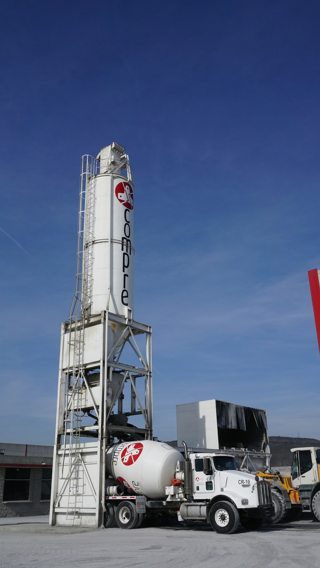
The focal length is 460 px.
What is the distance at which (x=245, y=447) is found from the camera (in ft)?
130

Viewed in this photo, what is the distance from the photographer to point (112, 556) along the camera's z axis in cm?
1168

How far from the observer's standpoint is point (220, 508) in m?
16.2

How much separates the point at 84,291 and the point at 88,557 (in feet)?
47.7

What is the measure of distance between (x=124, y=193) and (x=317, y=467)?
55.6 feet

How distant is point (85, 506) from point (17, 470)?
9.31 metres

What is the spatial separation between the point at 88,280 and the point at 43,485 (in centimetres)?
1428

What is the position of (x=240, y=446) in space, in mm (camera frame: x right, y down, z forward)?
(6405, 12912, 36656)

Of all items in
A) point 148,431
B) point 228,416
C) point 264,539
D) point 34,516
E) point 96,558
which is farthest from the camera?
point 228,416

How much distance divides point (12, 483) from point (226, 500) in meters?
16.1

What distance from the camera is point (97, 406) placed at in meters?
21.7

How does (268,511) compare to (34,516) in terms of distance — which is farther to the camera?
(34,516)

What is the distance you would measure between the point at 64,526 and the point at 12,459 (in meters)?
8.37

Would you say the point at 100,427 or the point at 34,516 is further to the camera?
the point at 34,516

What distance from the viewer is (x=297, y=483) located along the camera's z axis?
60.9 feet

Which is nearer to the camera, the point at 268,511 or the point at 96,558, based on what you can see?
the point at 96,558

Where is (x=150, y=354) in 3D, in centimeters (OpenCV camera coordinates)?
(-52, 373, 2452)

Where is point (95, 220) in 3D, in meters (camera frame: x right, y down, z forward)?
(-3.56, -3.48, 25.39)

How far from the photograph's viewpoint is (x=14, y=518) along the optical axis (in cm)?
2619

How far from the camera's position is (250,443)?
40.0m

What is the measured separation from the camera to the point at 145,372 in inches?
944

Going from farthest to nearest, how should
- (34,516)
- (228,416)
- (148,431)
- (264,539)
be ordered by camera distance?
(228,416), (34,516), (148,431), (264,539)

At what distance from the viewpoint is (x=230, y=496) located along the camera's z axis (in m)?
16.2
